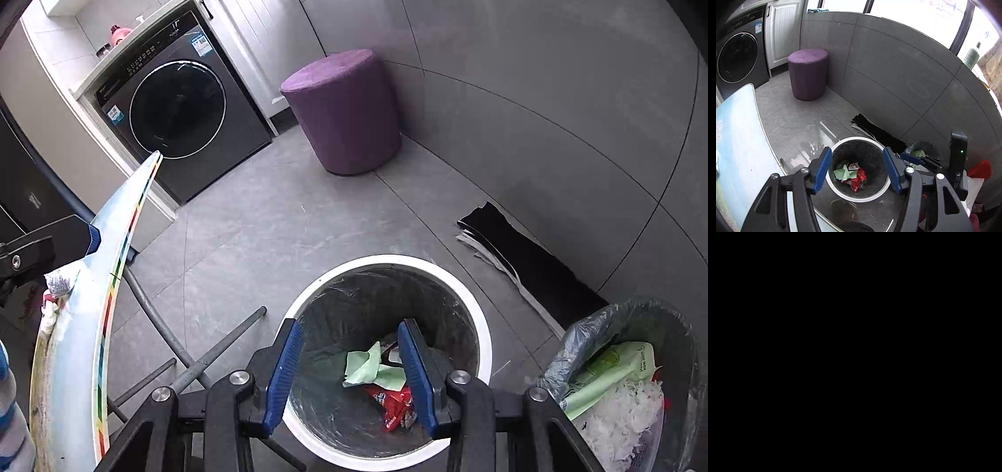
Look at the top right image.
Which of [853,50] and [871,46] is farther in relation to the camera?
[853,50]

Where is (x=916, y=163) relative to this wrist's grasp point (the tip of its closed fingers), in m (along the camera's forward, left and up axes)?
(0.078, -0.134, -0.062)

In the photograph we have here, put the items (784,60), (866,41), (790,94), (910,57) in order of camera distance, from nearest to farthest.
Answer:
(910,57) → (866,41) → (790,94) → (784,60)

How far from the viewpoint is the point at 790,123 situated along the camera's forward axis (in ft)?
2.214

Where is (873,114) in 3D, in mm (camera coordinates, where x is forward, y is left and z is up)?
(807, -117, 39)

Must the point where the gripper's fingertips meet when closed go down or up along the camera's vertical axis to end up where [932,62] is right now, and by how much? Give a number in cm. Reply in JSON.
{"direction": "up", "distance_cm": 30.0}

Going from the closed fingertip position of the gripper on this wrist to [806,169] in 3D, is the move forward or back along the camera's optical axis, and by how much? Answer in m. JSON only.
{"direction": "back", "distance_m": 0.056}

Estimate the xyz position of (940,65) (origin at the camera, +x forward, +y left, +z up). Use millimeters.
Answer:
(342, -374, 247)

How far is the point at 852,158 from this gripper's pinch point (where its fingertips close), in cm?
42.6

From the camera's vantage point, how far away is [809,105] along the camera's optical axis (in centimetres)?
80.3

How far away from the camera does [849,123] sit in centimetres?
78.9

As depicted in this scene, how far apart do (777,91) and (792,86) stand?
26.9 centimetres

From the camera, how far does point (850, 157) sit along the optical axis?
514mm

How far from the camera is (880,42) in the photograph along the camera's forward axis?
0.469m

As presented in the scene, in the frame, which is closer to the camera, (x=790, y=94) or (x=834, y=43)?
(x=834, y=43)

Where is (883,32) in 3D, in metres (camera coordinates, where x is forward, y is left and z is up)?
(0.421, -0.131, 0.452)

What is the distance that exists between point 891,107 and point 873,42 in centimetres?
40.4

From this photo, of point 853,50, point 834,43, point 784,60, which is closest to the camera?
point 853,50

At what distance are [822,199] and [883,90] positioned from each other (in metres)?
0.717

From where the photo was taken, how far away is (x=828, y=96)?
906 mm

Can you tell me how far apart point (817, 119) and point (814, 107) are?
0.397 ft

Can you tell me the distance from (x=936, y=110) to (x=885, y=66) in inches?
14.32

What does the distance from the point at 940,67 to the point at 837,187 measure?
655 millimetres

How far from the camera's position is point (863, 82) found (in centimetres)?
70.6

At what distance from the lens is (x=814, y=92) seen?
800 millimetres

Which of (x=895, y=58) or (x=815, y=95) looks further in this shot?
(x=815, y=95)

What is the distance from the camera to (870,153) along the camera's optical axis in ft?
1.494
